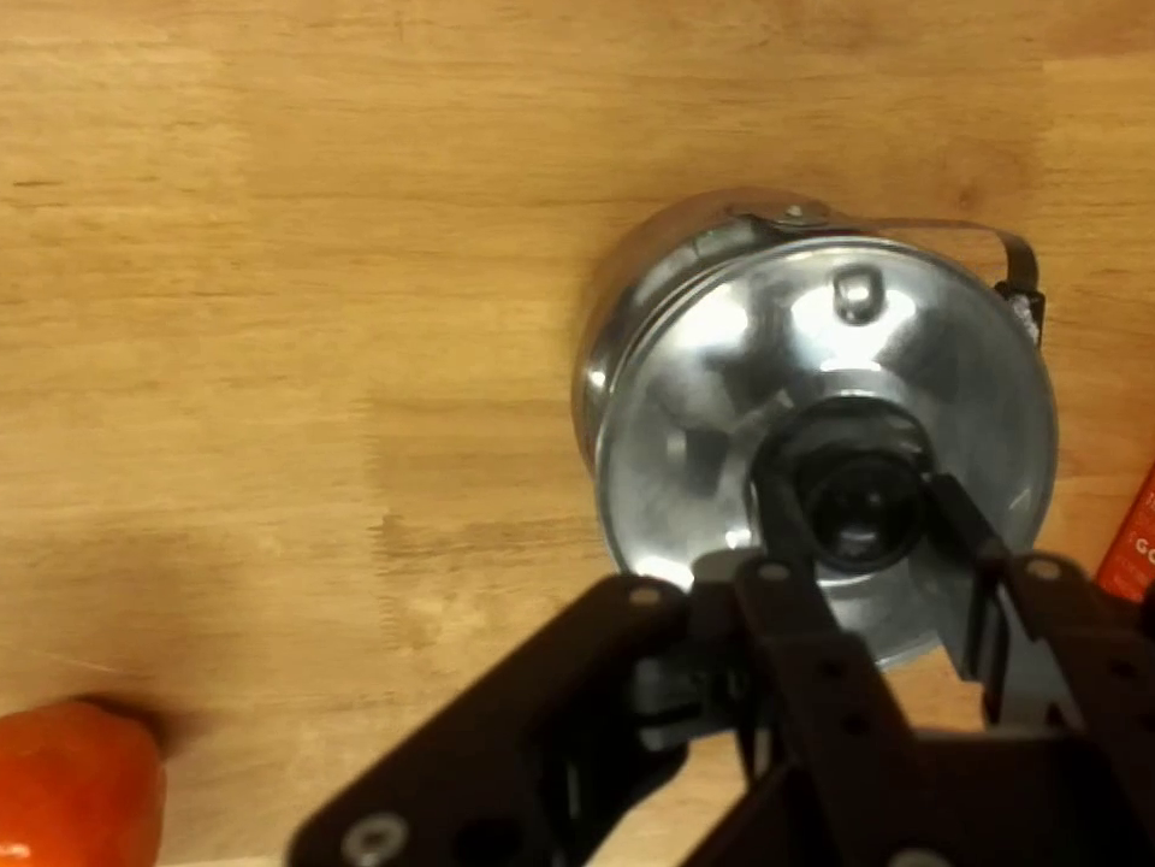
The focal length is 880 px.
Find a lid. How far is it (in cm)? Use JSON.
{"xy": [836, 314], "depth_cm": 16.5}
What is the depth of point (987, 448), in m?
0.181
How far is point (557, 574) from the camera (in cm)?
33.5
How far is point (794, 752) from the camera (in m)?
0.087
